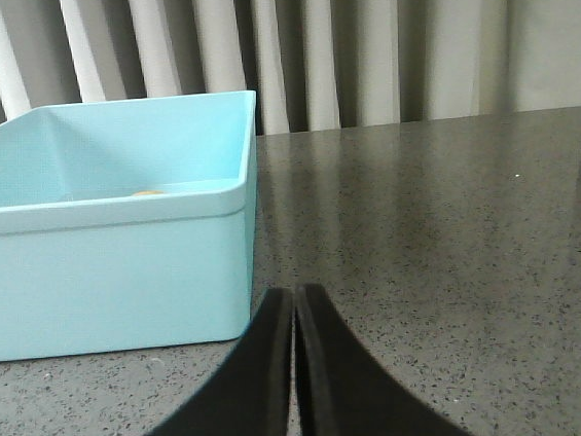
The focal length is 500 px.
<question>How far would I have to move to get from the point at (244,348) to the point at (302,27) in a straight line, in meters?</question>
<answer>around 0.69 meters</answer>
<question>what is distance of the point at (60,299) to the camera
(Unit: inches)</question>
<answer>around 12 inches</answer>
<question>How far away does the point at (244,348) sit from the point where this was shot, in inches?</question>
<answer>around 3 inches</answer>
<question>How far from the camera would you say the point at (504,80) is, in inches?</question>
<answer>around 30 inches</answer>
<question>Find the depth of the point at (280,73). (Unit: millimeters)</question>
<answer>around 729 millimeters</answer>
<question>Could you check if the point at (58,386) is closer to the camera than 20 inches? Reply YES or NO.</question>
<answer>YES</answer>
